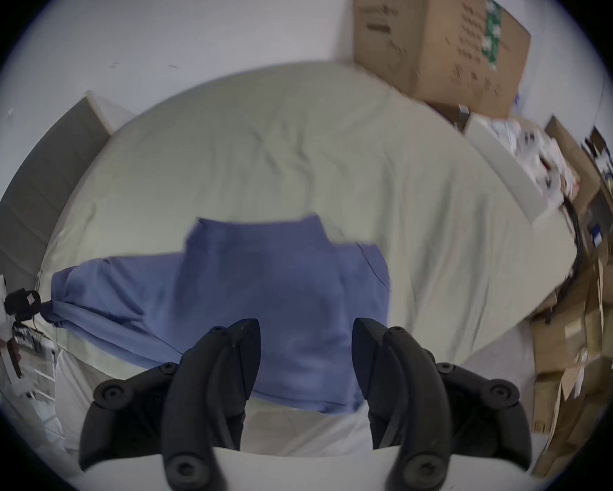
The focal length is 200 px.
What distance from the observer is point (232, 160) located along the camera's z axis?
0.308 meters

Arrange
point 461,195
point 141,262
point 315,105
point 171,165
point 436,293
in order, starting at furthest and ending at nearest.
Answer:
point 315,105 → point 171,165 → point 461,195 → point 141,262 → point 436,293

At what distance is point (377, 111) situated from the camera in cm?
37.1

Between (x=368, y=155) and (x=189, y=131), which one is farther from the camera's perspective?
(x=189, y=131)

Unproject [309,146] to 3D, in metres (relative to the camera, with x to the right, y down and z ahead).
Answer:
(0.005, -0.171, 0.310)

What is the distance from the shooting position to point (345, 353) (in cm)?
16.7

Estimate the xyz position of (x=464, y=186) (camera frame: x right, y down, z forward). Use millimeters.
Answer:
(279, -102, 261)

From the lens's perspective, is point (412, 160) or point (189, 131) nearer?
point (412, 160)

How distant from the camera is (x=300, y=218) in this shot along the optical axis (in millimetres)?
244

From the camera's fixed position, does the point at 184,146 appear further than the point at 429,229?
Yes

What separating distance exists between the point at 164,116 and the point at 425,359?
2.990ft

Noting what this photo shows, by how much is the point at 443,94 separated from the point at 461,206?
0.487 m

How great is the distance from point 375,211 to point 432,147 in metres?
0.234

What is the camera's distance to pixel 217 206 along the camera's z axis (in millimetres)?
263

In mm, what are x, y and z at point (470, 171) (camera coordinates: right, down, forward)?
(326, -145, 280)

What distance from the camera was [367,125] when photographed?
0.340 meters

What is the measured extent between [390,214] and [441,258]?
3.49 inches

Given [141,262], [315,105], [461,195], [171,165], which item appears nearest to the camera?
[141,262]

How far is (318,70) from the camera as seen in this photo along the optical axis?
56.5 cm

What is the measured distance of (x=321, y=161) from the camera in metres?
0.291

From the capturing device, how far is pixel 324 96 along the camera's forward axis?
41.7cm

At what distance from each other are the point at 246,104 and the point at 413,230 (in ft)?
1.683

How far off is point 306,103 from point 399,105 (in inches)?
9.91
